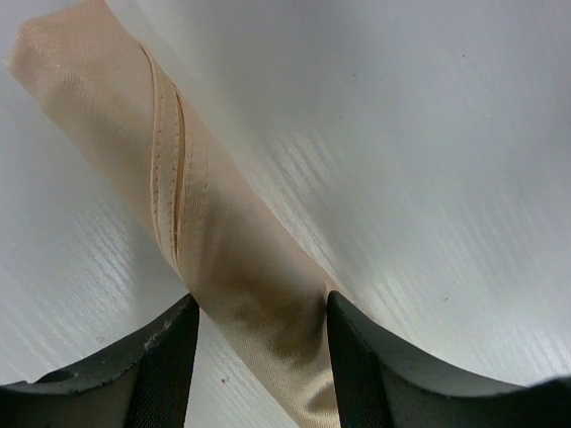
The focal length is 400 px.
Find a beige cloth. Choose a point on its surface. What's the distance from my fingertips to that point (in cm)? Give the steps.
Where the fingertips would meet: at (259, 294), depth ≈ 14.9 cm
Beige cloth: at (97, 83), depth ≈ 12.0 cm
Ahead = object depth - fingertip depth = 12.0 - 14.9 = -2.9 cm
Right of the fingertips ≈ -4.9 cm
Down from the fingertips ≈ -6.8 cm
Total distance = √(ahead² + right² + down²) = √((-2.9)² + (-4.9)² + (-6.8)²) = 8.9 cm
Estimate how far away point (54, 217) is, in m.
0.142
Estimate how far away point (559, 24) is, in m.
0.156
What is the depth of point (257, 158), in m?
0.149
